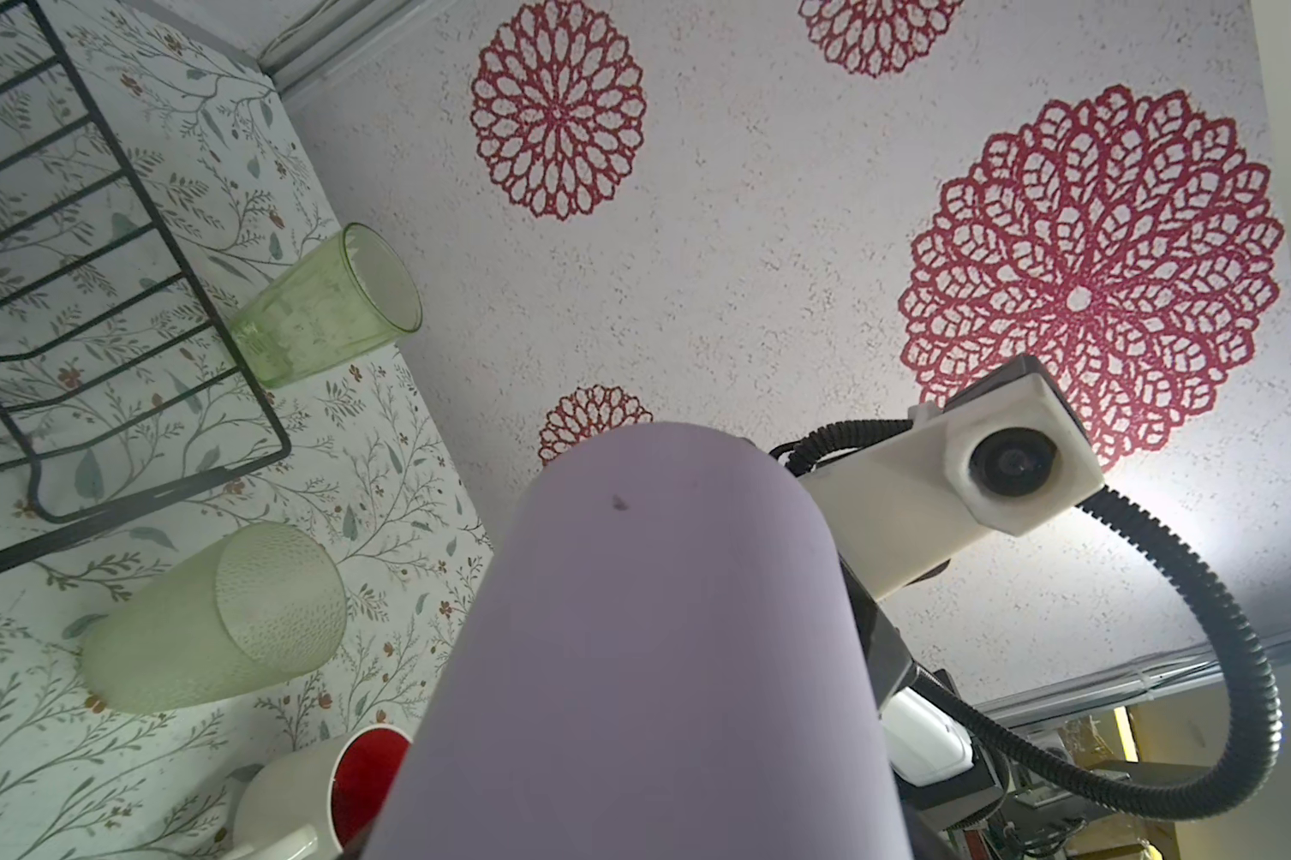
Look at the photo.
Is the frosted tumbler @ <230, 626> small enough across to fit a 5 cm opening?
No.

